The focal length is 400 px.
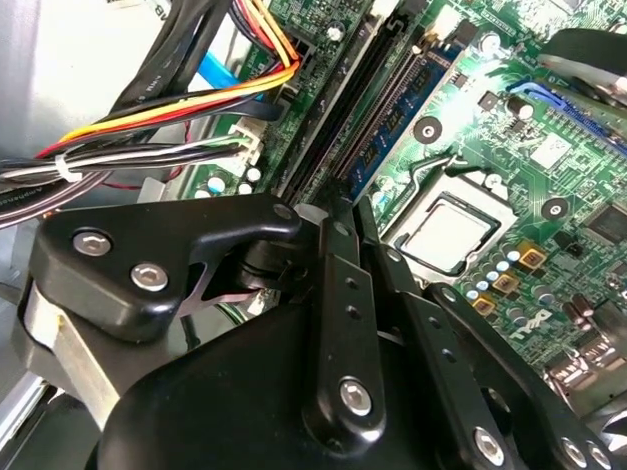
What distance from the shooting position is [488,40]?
0.15m

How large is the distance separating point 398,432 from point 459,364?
0.073 ft

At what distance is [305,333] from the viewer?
0.09 metres

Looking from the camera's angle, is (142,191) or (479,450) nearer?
(479,450)

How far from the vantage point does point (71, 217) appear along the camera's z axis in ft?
0.25

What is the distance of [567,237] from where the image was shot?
0.631 feet

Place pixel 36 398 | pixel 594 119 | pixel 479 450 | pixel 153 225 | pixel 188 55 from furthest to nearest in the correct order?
pixel 36 398 → pixel 594 119 → pixel 188 55 → pixel 153 225 → pixel 479 450

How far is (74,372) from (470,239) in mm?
170

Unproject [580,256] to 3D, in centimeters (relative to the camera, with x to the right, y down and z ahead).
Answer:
(13.5, 1.1, 20.0)

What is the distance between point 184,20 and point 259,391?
91 mm

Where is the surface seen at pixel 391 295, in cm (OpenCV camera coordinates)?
(2.2, 1.7, 11.0)

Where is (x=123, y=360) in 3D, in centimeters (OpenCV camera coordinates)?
(-3.3, 2.2, 6.9)

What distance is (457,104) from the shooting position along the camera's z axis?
162 mm

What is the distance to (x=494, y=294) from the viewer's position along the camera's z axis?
215 millimetres

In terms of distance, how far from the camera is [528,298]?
0.711 feet

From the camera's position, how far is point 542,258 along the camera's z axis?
194 millimetres

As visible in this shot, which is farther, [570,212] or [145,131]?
[570,212]

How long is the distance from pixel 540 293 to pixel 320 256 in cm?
16.0

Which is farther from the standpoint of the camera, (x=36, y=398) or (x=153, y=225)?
(x=36, y=398)

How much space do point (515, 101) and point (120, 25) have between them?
0.550 ft

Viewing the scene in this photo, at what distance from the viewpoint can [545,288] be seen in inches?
8.28

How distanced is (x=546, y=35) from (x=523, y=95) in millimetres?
22

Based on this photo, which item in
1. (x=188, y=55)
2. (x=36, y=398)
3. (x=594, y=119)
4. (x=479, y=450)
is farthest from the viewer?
(x=36, y=398)
